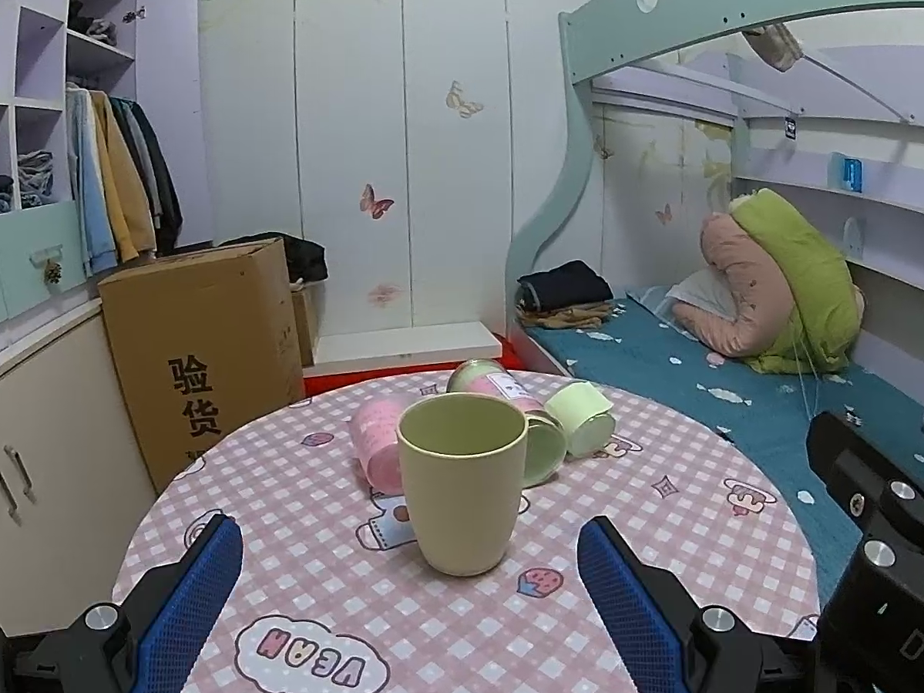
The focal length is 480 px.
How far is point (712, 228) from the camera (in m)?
1.38
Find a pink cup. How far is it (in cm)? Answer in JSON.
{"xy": [372, 427], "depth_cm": 38.9}
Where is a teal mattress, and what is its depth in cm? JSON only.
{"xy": [638, 354], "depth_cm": 136.7}
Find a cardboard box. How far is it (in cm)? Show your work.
Position in the image: (304, 291)
Edge pixels: (303, 283), (310, 366)
Apparent size = √((310 - 303)² + (366 - 283)²) = 83 px
Real size ≈ 27.1 cm
Depth = focal length · real size / apparent size = 480 · 27.1 / 83 = 156.7 cm
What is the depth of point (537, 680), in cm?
22.0
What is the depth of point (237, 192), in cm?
154.9
